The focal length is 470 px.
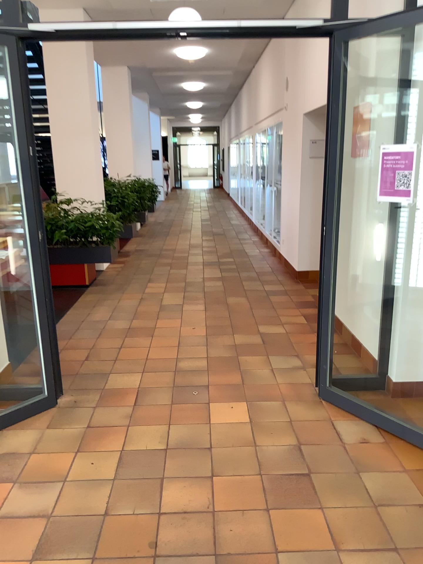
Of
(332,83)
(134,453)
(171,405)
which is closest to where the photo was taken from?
(134,453)

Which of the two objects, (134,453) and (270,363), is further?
(270,363)

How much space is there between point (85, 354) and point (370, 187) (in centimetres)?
270

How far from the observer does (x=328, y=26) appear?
270 cm

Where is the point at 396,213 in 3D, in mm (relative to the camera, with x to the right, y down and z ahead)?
(1145, -382, 2889)

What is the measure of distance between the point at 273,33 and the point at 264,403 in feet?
7.55

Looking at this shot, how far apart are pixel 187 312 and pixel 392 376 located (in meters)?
2.21

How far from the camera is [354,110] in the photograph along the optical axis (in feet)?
12.4

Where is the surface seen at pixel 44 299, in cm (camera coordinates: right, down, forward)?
(-111, 16, 312)

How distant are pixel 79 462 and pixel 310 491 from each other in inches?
48.0

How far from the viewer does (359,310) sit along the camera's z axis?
3.99m

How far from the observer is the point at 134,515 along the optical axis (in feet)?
7.07

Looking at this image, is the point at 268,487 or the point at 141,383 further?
the point at 141,383

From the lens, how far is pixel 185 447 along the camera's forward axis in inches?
105

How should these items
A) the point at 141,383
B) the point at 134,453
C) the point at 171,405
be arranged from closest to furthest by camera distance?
the point at 134,453 < the point at 171,405 < the point at 141,383

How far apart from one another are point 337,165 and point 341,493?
1960mm

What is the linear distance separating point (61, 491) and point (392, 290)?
89.5 inches

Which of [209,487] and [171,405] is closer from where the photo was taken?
[209,487]

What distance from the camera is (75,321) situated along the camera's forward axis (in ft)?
15.3

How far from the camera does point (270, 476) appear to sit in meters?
2.40

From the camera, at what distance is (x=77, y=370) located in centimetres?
362

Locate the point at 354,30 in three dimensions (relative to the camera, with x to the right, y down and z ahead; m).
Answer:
(0.80, -1.37, 2.62)

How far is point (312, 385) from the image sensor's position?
3305mm
